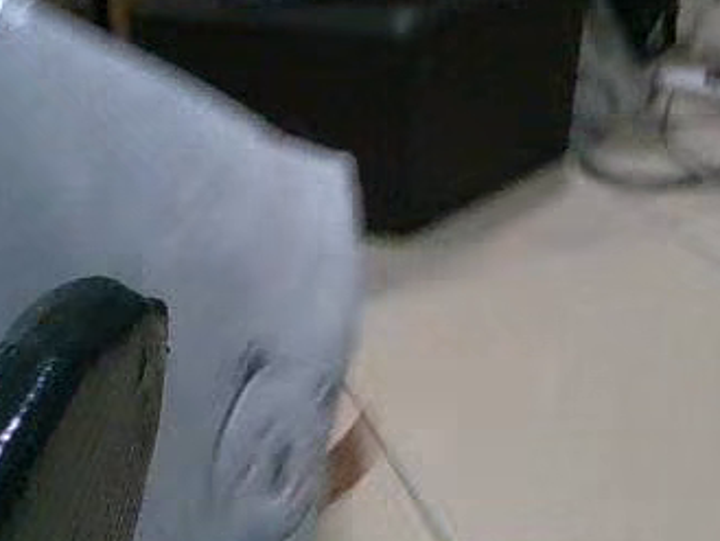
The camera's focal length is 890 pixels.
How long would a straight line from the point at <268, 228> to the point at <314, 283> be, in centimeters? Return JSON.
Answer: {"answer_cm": 2.9}
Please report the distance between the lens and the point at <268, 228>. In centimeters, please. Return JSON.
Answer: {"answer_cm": 34.7}
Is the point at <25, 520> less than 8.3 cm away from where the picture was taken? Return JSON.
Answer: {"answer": true}
